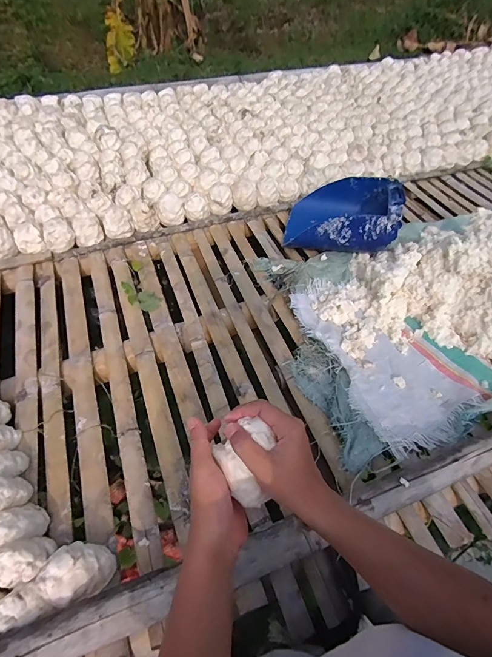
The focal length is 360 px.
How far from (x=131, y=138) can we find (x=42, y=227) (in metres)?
0.517

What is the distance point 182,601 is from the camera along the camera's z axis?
316 millimetres

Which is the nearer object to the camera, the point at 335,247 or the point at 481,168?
the point at 335,247

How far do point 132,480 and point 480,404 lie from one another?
0.692 metres

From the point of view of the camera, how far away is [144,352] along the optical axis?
0.862 metres

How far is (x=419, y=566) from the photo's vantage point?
348mm

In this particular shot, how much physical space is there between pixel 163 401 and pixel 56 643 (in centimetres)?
41.7

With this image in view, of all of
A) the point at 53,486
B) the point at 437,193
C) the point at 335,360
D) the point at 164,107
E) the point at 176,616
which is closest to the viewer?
the point at 176,616

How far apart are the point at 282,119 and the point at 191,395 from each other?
123.6 centimetres

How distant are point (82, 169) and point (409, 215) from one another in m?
1.082

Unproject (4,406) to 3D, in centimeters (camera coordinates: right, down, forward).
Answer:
(-48.9, 16.0, 72.6)

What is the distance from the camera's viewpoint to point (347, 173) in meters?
1.267

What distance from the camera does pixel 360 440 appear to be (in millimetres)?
680

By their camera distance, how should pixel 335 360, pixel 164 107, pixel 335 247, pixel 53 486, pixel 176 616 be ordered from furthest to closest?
1. pixel 164 107
2. pixel 335 247
3. pixel 335 360
4. pixel 53 486
5. pixel 176 616

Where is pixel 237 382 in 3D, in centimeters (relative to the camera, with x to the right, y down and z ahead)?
(-1.9, 12.4, 81.7)

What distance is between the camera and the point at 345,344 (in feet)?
2.830

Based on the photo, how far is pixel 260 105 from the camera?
1.570m

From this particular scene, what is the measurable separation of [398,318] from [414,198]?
64.9 centimetres

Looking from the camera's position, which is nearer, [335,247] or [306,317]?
[306,317]

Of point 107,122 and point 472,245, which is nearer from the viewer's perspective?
point 472,245

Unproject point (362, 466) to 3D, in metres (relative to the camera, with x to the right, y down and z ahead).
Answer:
(0.211, 0.252, 0.655)

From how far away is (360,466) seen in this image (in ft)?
2.151

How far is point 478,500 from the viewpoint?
0.640m
